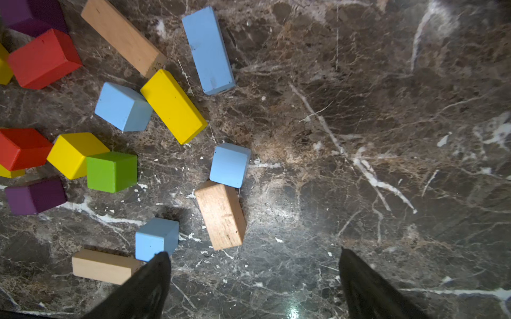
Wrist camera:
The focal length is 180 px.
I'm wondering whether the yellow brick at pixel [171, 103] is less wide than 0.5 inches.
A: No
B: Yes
A
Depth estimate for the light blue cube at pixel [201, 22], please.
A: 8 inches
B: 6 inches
B
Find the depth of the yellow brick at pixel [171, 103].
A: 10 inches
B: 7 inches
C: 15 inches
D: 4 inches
B
